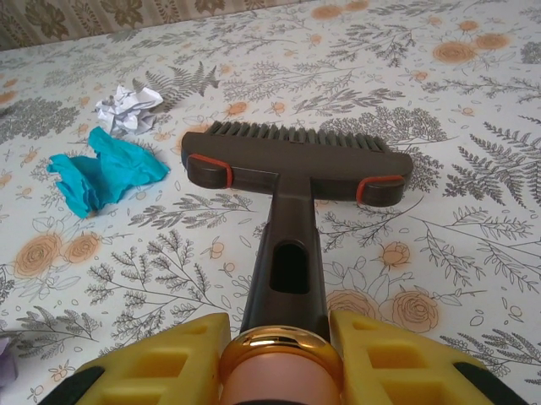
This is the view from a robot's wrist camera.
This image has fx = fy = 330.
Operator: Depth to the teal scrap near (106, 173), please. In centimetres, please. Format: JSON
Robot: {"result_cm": 30.5}
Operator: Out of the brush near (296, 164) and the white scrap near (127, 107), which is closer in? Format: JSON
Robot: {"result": "brush"}
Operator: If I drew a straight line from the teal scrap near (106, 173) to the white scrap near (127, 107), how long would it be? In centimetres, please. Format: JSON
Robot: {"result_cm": 7.6}
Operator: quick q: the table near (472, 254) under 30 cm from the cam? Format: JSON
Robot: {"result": true}
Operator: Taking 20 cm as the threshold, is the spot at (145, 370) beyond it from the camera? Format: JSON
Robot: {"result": false}
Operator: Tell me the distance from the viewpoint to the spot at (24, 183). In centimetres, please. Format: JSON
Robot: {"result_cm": 33.8}
